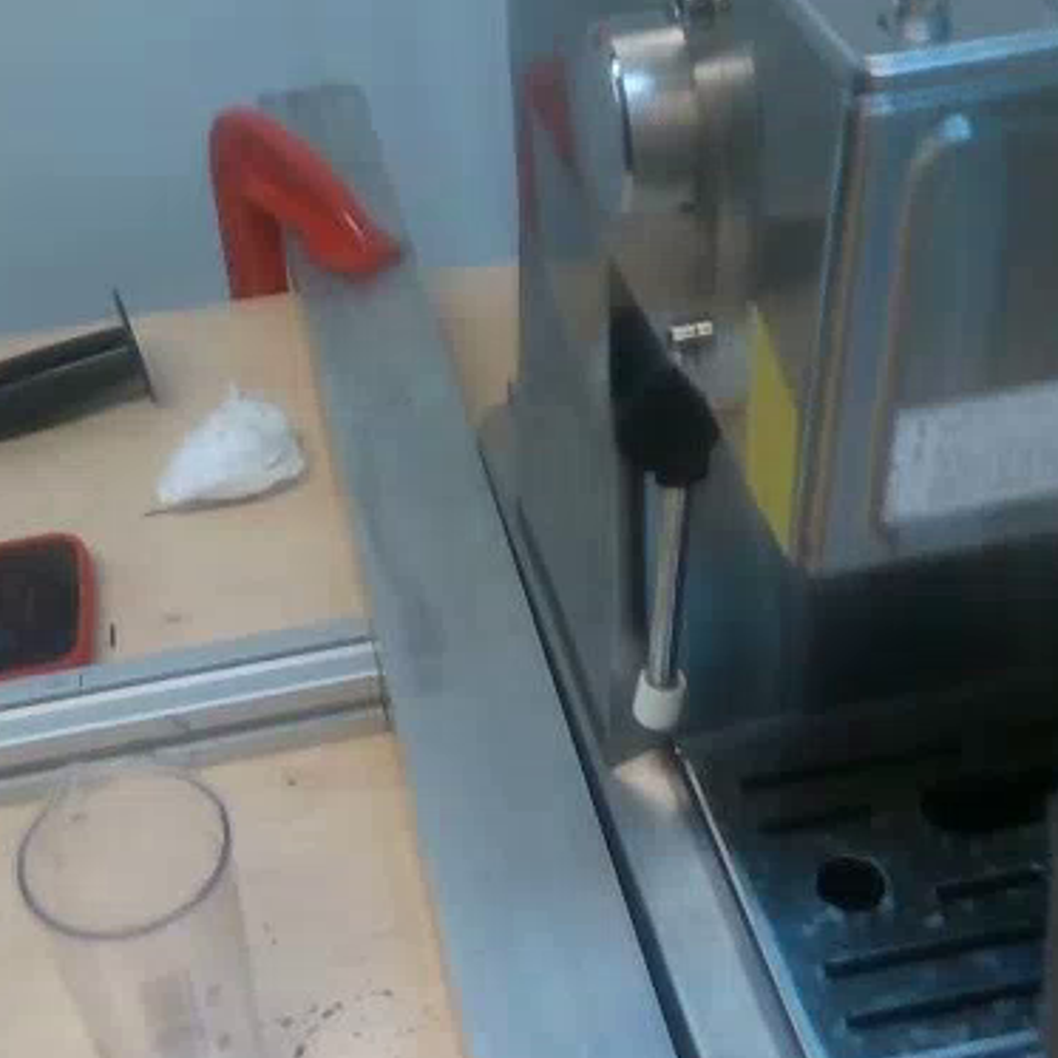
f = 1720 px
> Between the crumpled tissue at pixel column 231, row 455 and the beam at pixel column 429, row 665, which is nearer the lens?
beam
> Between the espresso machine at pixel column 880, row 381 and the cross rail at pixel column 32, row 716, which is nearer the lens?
espresso machine
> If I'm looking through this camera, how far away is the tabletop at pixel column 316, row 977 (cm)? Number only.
51.7
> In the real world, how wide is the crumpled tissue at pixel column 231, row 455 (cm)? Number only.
5.1
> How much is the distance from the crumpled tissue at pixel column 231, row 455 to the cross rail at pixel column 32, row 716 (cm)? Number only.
15.3
